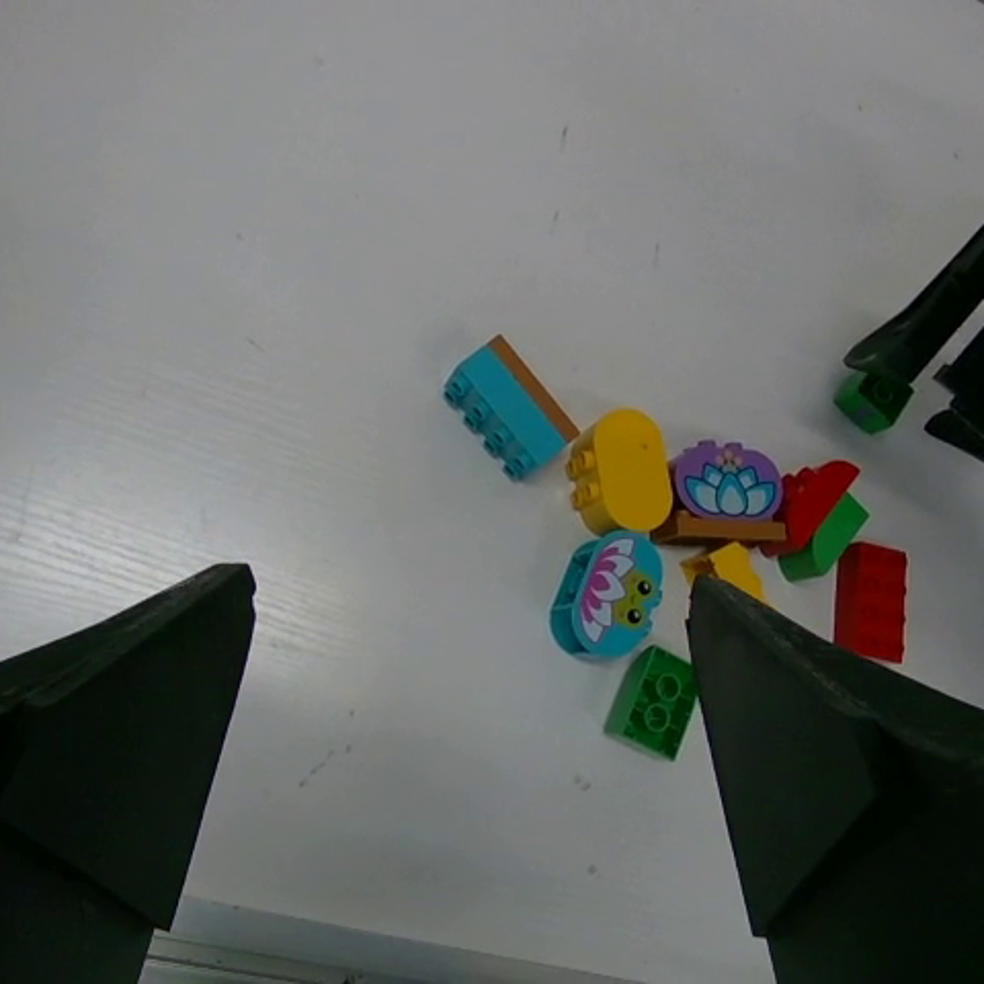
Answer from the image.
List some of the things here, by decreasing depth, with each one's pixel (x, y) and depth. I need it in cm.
1. red toy block: [870, 605], 43.8 cm
2. red toy block: [810, 495], 42.5 cm
3. green toy block: [831, 540], 42.3 cm
4. brown toy block: [681, 527], 39.8 cm
5. yellow toy block: [618, 466], 39.5 cm
6. green toy block: [650, 712], 39.4 cm
7. brown toy block: [499, 345], 39.0 cm
8. blue toy block: [490, 398], 38.4 cm
9. blue toy block: [609, 591], 38.2 cm

